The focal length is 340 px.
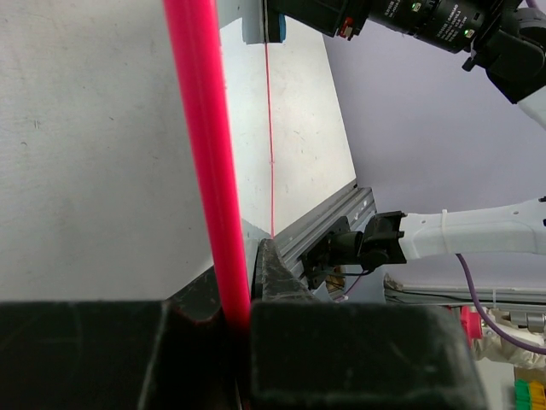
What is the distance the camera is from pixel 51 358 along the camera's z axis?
1.22 inches

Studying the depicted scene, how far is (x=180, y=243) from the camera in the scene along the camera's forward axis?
14.59 inches

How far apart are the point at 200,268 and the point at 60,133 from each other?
0.198m

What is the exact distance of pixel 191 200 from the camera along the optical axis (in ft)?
1.278

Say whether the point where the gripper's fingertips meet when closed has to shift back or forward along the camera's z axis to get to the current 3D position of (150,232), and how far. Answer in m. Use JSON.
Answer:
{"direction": "forward", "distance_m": 0.192}

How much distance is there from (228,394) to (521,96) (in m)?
0.398

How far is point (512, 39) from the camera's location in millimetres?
301

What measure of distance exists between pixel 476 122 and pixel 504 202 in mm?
187

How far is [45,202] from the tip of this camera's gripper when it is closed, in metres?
0.209

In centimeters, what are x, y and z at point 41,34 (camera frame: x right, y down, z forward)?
(-18.8, -14.5, 27.6)

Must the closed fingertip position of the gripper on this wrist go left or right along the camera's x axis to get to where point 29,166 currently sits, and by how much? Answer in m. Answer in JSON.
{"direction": "left", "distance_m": 0.181}

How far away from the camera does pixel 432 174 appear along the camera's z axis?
0.784 meters

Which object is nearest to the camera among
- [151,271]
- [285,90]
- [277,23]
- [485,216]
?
[151,271]

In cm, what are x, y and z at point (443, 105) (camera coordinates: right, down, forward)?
(38.4, -22.3, 72.3)

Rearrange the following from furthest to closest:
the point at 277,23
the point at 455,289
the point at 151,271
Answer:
the point at 455,289
the point at 277,23
the point at 151,271

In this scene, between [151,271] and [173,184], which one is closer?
[151,271]

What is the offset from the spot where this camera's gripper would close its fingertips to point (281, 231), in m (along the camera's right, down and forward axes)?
(0.028, 0.021, 0.382)

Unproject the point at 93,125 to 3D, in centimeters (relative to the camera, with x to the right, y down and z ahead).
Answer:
(-15.8, -7.5, 30.4)

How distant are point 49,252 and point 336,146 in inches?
23.69

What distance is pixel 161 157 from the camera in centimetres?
36.1

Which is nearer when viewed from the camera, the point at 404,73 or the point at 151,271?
the point at 151,271

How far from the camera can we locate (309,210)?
613mm

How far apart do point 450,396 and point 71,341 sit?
0.115 ft

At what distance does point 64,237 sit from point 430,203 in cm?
78.2

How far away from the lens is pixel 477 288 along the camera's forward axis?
779mm

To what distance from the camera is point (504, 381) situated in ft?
7.273
